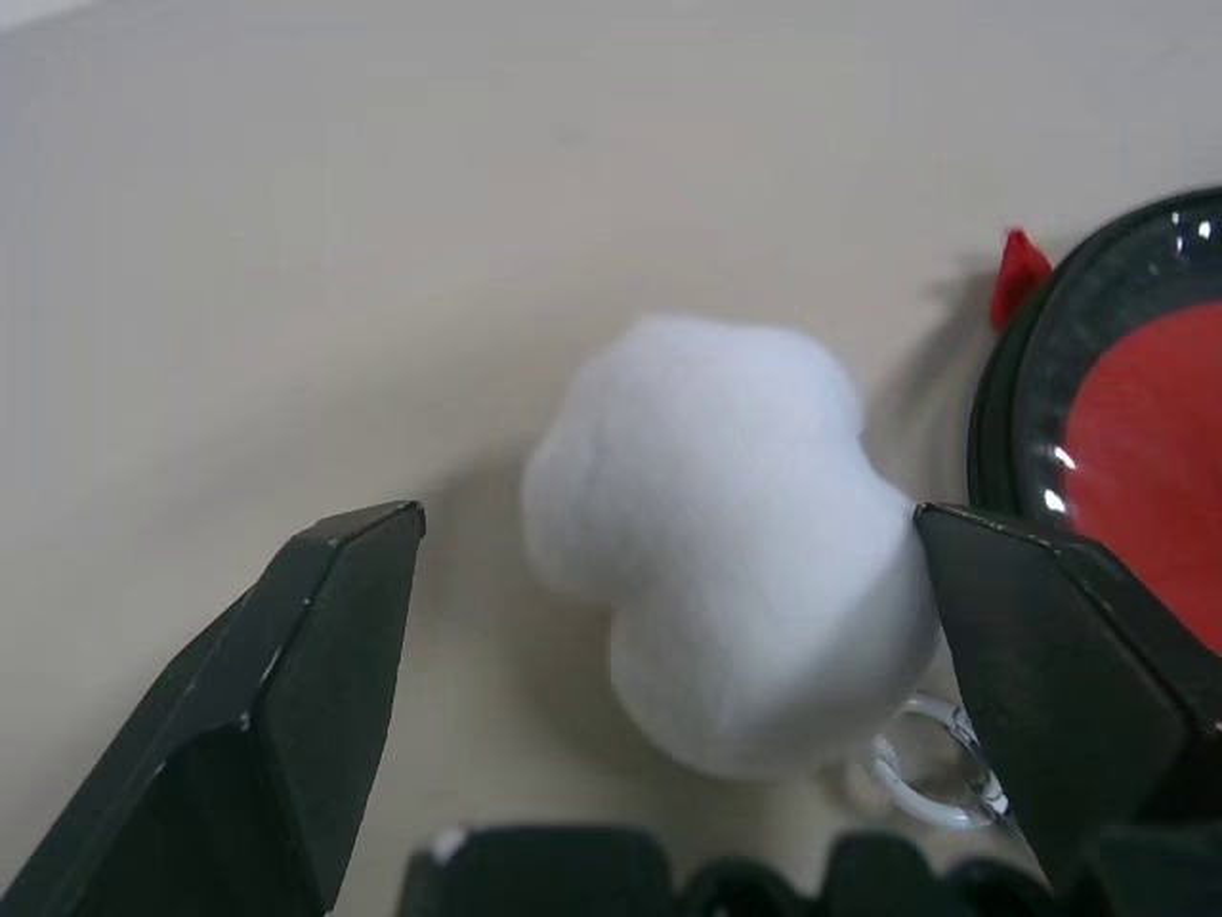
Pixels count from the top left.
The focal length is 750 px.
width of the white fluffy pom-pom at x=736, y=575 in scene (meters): 0.043
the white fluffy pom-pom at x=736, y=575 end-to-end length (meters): 0.064
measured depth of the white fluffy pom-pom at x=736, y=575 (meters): 0.091
